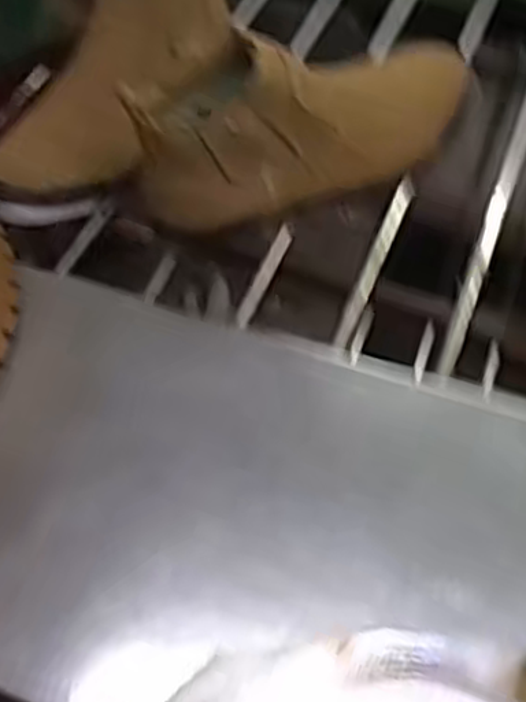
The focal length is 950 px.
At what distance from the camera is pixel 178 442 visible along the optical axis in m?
0.561

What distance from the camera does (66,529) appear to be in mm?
538

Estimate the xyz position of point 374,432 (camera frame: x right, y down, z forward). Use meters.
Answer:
(0.064, 0.044, 0.556)

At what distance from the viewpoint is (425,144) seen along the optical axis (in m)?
0.695

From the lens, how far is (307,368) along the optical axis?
583mm

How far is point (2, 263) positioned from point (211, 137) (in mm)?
162

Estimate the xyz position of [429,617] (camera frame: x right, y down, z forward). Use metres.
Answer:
(0.084, 0.129, 0.502)

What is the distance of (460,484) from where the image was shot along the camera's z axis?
0.537m

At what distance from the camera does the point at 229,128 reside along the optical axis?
60.1 centimetres

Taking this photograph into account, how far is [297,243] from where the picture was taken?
3.011 feet

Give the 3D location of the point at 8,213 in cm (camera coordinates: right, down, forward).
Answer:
(-18.2, -10.0, 68.1)

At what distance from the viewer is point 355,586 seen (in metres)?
0.513

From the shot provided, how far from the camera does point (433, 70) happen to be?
0.693m
